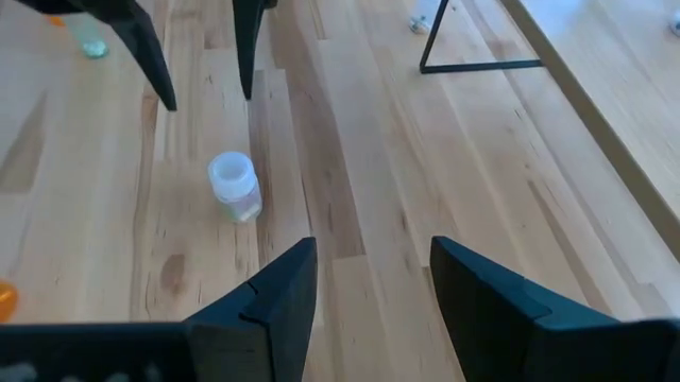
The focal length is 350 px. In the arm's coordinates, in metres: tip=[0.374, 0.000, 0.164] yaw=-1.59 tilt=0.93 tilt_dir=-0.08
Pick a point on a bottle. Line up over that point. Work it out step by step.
Bottle: at (234, 187)
Where the gripper would land: (341, 339)
Error right in the image ≈ -0.083 m
Error up in the image ≈ 0.092 m
Image right, in the arm's axes = (cos(yaw), sin(yaw)) = (cos(-1.59), sin(-1.59)) = (-0.019, -1.000)
Image up, in the arm's axes = (-sin(yaw), cos(yaw)) = (1.000, -0.019)
Move = error right * image right + error up * image up = -0.083 * (-0.019, -1.000) + 0.092 * (1.000, -0.019) = (0.094, 0.081) m
Target = tip + move = (0.374, 0.000) + (0.094, 0.081) = (0.468, 0.081) m
Length of the move = sqrt(0.094^2 + 0.081^2) = 0.124 m
Lined up before moving (within 0.02 m)? 0.124 >= 0.02, so no
